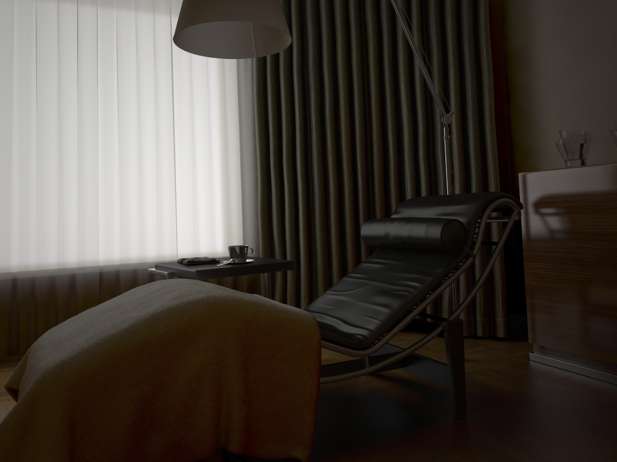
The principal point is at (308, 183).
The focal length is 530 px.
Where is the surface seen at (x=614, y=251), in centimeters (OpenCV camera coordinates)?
(123, 28, 214)

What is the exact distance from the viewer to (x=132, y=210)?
127 inches

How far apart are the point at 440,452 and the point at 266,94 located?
97.7 inches

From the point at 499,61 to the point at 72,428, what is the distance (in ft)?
9.57

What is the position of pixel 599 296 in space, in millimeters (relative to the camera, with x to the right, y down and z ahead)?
(1206, 471, 2203)

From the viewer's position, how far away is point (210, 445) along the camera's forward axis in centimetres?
144

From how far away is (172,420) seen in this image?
1.44m

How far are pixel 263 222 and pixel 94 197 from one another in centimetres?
103

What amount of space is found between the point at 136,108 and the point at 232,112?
2.03ft

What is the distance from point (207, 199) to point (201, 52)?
4.59ft

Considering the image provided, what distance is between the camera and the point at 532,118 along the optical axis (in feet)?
9.97

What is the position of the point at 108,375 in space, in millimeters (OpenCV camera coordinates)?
(-521, 501, 1383)

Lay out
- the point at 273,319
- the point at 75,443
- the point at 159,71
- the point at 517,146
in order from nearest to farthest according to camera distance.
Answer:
the point at 75,443
the point at 273,319
the point at 517,146
the point at 159,71

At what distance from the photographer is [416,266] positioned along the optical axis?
208 centimetres

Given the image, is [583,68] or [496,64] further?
[496,64]

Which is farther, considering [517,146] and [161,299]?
[517,146]

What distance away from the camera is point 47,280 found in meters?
2.99

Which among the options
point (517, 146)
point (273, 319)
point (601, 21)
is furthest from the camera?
point (517, 146)

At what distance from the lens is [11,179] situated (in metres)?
2.95

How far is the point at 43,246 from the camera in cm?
297

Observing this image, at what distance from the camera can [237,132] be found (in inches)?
140

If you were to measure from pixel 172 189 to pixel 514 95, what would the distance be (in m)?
2.14

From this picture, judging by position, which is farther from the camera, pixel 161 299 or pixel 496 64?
pixel 496 64
